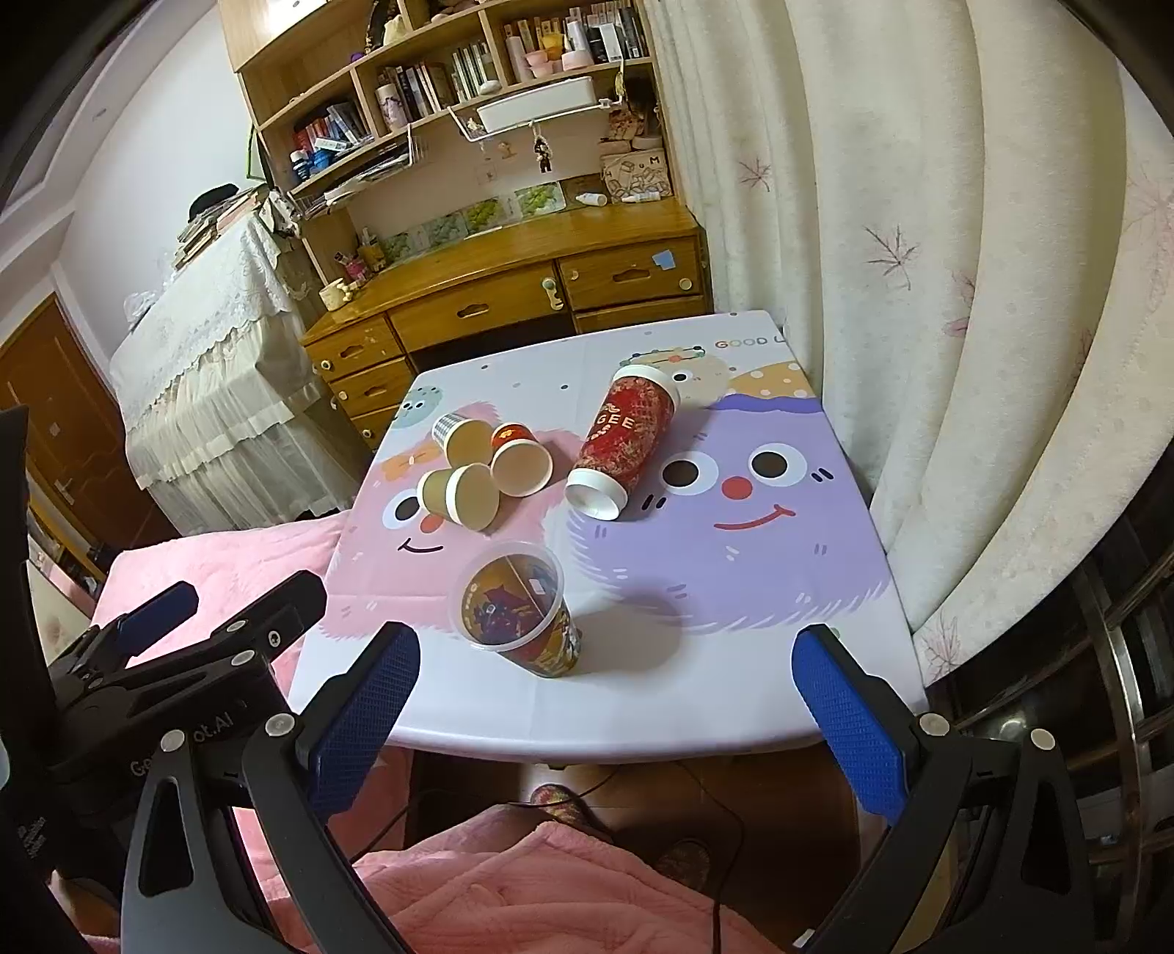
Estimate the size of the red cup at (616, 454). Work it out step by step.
Physical span: about 19.9 cm
Opposite edges: (588, 515), (656, 368)
Span in the image = sqrt((656 - 588)^2 + (515 - 368)^2) = 162 px
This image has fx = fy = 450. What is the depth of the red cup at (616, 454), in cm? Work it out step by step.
Depth = focal length * physical span / span in the image = 450 * 19.9 / 162 = 55.3 cm
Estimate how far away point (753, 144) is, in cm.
54.1
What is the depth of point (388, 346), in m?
1.330
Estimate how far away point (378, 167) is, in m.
1.050
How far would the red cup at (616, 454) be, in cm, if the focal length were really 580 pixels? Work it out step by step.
Depth = focal length * physical span / span in the image = 580 * 19.9 / 162 = 71.2 cm
